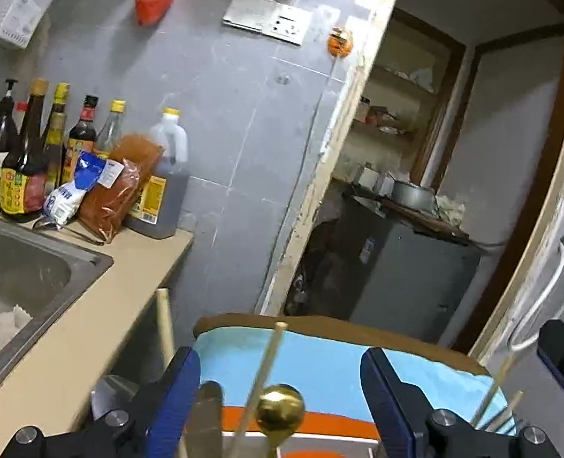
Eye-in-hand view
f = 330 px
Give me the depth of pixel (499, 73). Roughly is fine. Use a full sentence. The camera sees pixel (499, 73) at a depth of 138 cm.
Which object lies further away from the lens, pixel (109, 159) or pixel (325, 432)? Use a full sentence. Comparing how far pixel (109, 159) and pixel (325, 432) are from the camera, the farther is pixel (109, 159).
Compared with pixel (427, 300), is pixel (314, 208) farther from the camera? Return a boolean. False
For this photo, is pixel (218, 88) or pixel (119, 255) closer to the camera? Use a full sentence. Of pixel (218, 88) and pixel (119, 255), nearest the camera position is pixel (119, 255).
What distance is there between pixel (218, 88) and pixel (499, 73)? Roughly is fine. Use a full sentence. The segment joining pixel (218, 88) and pixel (499, 73) has a length of 162 cm.
